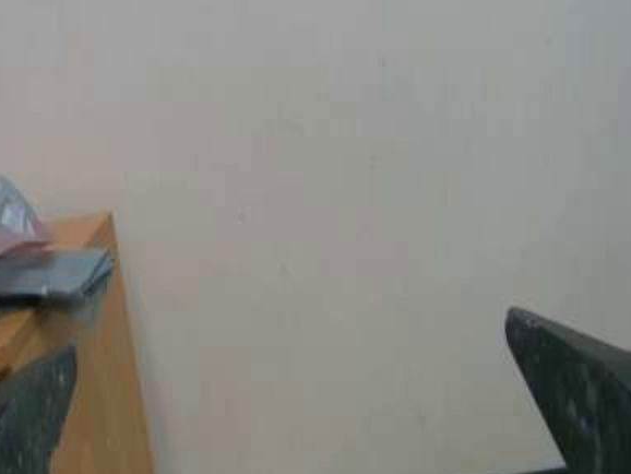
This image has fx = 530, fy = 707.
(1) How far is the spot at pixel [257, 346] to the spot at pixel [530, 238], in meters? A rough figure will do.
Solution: 0.39 m
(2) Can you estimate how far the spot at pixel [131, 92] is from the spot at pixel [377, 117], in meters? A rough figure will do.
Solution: 0.31 m
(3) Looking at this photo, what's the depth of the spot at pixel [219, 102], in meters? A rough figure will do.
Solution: 0.67 m
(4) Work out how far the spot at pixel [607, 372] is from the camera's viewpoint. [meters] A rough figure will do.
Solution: 0.10 m
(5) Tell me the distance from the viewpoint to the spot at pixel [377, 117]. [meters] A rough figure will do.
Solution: 0.70 m
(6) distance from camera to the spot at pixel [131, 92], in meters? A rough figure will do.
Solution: 0.65 m
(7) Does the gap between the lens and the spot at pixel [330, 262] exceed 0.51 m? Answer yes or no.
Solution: yes
